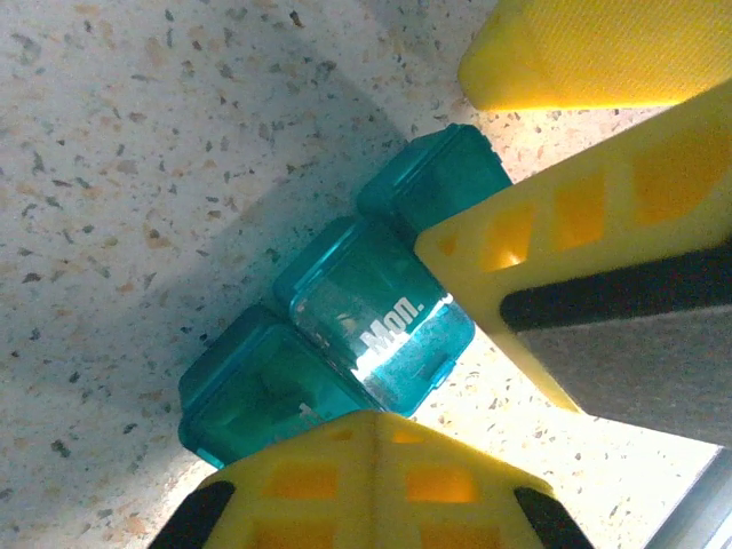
If you measured from the camera, how much farther would the surface at 130,514 be than the surface at 407,532?
about 4.5 cm
If you measured from the camera, how much farther would the surface at 352,177 be than the surface at 196,412?
about 2.9 cm
At what distance from the camera does the containers near 376,310 appear?
about 9.1 cm
I need the actual distance from the surface at 352,177 to the containers near 376,310, not the on-screen one.
about 3.6 cm
